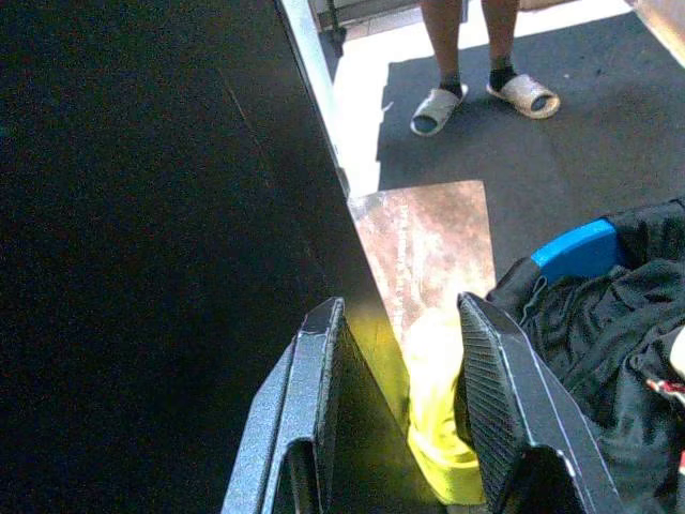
the yellow cloth at pixel x=438, y=427 z distance from camera - 0.514 m.
range to the surface at x=229, y=80 - 0.178 m.
depth to the surface at x=435, y=242 - 1.014 m.
the surface at x=620, y=258 camera depth - 0.361 m.
which farther the surface at x=564, y=263 or the surface at x=304, y=447 - The surface at x=564, y=263.
